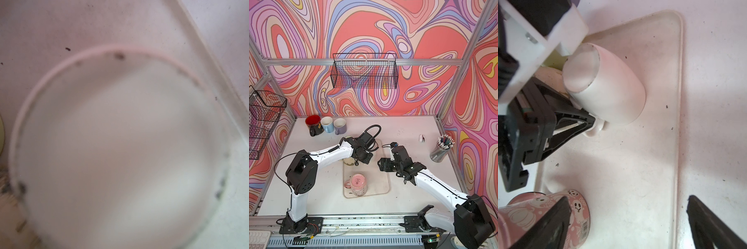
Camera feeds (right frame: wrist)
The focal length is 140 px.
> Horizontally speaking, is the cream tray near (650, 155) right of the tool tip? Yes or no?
yes
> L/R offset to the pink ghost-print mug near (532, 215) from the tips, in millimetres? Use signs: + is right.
-109
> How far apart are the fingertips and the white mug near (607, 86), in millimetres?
107
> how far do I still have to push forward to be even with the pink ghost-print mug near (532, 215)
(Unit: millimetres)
40
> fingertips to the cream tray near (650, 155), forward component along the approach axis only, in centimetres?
9.8
